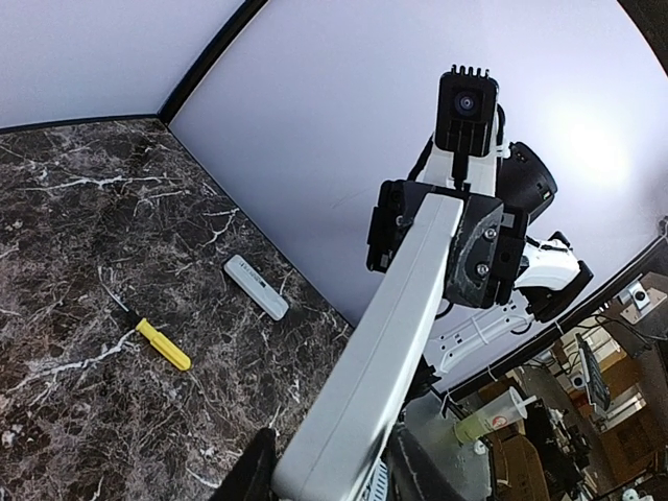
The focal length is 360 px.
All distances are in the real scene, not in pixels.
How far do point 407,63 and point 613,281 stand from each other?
26.40 inches

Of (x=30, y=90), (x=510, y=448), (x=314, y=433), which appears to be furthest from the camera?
(x=510, y=448)

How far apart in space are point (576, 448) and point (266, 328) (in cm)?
397.4

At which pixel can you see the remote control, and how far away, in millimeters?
[257,287], 594 millimeters

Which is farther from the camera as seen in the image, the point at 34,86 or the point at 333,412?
the point at 34,86

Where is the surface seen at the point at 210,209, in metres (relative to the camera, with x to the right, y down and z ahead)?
(-0.221, -0.082, 0.664)

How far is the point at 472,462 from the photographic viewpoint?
753 millimetres

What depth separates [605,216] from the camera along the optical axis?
61.0 cm

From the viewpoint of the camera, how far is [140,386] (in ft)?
1.139

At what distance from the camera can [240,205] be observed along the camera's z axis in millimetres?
823

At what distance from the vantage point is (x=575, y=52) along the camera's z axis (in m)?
0.525

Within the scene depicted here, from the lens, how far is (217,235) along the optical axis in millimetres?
635

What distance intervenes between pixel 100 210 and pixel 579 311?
975 millimetres

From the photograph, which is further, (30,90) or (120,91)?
(120,91)

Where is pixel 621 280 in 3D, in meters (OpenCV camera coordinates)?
(0.691, 0.066, 0.634)

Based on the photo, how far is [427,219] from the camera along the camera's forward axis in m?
0.155

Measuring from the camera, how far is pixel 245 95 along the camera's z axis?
73.9cm

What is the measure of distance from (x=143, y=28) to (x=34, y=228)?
0.391 metres
